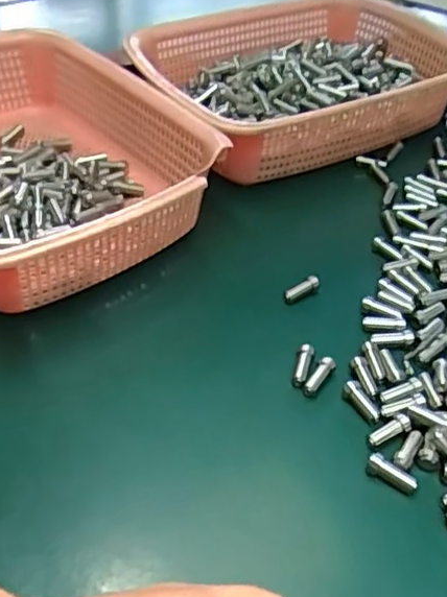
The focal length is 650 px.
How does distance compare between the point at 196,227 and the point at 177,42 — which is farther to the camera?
the point at 177,42

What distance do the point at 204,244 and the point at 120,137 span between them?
0.155 metres

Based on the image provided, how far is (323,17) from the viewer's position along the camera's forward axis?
2.163ft

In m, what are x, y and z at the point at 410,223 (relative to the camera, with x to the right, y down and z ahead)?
(0.145, -0.058, 0.495)

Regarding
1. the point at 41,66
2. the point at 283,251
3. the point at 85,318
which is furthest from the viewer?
the point at 41,66

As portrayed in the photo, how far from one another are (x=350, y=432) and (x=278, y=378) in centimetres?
5.2

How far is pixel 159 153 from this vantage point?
0.534m

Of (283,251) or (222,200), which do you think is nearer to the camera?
(283,251)

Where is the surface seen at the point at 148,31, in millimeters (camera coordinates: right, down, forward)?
(-68, -243, 582)

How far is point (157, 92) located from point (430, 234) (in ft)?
0.786

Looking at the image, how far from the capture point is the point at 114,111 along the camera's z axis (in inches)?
22.12

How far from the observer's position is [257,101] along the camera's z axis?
0.551m

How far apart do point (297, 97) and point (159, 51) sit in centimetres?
14.2

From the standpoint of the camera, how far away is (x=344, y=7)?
662 mm

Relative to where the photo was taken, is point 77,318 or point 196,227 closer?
point 77,318

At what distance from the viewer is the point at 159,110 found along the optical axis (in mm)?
511

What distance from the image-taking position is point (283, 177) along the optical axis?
0.537 metres

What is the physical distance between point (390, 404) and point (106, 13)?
920mm

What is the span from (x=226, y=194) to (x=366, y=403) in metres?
0.226

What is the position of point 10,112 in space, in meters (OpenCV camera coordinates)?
(-0.198, -0.174, 0.600)

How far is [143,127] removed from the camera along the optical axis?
0.539 meters

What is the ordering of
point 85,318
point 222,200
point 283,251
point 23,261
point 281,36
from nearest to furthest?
point 23,261, point 85,318, point 283,251, point 222,200, point 281,36

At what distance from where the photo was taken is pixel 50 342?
41.4cm
